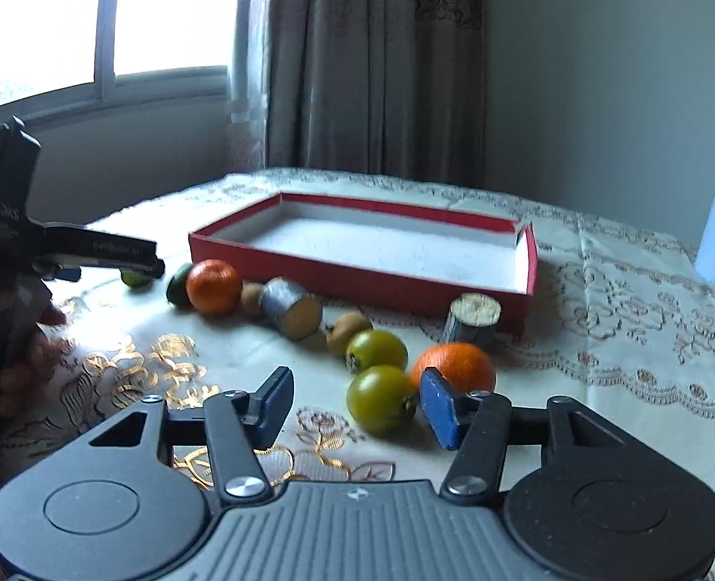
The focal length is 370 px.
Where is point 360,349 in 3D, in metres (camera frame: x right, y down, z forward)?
(0.002, 0.033, 0.210)

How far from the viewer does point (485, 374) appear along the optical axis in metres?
0.178

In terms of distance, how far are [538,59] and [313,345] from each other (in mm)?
1306

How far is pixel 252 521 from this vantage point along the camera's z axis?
0.157ft

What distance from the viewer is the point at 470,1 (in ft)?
3.501

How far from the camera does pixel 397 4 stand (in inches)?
34.18

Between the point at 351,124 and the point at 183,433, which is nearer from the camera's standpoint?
the point at 183,433

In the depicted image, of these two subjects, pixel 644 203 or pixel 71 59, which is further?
pixel 644 203

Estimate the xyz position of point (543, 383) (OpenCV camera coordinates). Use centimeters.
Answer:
(11.9, 6.0, 21.7)

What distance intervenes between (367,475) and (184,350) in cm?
14.7

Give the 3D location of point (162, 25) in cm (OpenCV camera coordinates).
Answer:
(-54.7, -74.1, 75.9)

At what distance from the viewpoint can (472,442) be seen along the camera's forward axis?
0.071 meters

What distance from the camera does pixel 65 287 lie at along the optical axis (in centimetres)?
30.5

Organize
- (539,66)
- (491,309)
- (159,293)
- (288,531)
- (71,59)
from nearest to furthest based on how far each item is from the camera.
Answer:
(288,531), (491,309), (159,293), (71,59), (539,66)

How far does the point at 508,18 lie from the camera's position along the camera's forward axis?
1.034 metres

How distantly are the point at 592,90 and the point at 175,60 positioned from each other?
4.153 feet

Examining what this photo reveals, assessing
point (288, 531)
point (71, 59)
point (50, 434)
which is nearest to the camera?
point (288, 531)

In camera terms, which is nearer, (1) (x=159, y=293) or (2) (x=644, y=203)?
(1) (x=159, y=293)

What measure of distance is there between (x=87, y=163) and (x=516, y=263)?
1022 mm

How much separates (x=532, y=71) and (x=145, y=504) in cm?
143.3

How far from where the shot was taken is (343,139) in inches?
38.59

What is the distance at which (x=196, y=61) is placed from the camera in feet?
2.817

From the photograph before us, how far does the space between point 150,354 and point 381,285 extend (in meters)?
0.172
